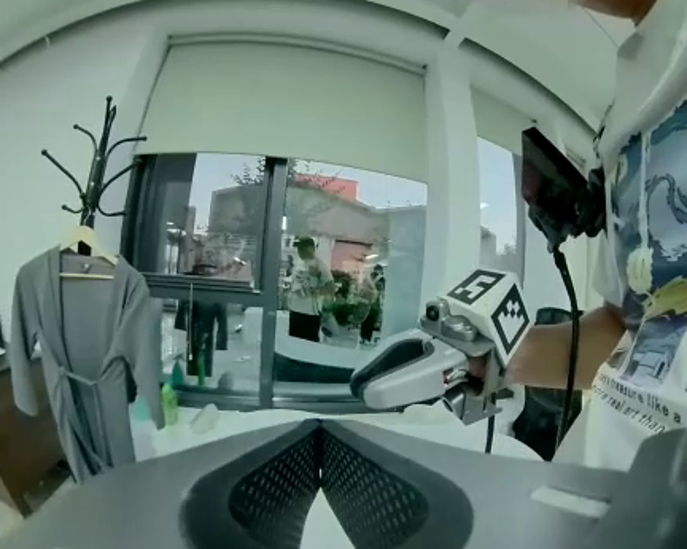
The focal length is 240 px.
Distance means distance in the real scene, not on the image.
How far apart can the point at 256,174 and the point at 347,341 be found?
101.2 cm

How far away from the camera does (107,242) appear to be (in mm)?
800

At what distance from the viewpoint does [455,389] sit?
22.6cm

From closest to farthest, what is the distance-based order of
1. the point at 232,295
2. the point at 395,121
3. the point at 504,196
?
1. the point at 232,295
2. the point at 395,121
3. the point at 504,196

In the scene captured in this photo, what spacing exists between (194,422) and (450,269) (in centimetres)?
134.4

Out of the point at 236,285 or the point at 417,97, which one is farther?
the point at 417,97

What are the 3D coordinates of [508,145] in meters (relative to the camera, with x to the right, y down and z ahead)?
(1.053, -0.842, 1.331)

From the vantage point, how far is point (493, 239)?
1676 millimetres

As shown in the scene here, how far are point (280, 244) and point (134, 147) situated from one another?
93.1cm

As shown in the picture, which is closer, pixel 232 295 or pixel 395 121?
pixel 232 295

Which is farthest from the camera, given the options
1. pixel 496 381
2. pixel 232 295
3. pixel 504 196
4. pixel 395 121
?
pixel 504 196

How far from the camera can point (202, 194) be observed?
1.08 m

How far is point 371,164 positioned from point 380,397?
3.892ft

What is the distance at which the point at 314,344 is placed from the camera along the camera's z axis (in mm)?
1276

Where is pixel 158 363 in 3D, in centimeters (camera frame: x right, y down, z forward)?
(-60.7, 28.0, 62.0)

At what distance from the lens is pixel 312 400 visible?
118.8 cm

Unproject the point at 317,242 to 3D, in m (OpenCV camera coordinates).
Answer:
(-0.135, -0.168, 1.249)

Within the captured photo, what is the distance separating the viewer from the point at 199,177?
1078 mm

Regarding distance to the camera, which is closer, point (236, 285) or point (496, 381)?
point (496, 381)

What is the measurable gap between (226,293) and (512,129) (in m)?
2.02

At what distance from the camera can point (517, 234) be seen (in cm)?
173.5

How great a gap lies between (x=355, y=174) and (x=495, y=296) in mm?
1230

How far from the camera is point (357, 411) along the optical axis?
3.916 ft
